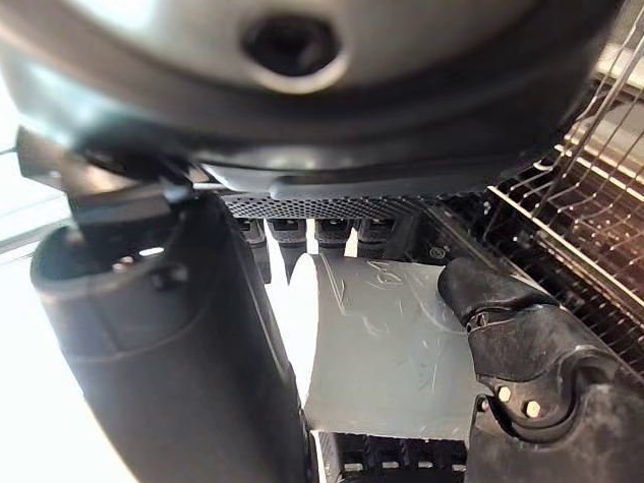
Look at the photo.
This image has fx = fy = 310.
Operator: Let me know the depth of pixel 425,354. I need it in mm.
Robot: Roughly 106 mm.
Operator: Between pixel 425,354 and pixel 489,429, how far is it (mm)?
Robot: Around 27 mm.
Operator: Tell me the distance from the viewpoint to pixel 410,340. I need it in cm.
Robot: Roughly 10.7 cm from the viewpoint.
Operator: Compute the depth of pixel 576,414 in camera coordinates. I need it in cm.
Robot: 7.2 cm or so.
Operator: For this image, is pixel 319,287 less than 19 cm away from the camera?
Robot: Yes
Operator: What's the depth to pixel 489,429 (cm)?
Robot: That's 8.8 cm.
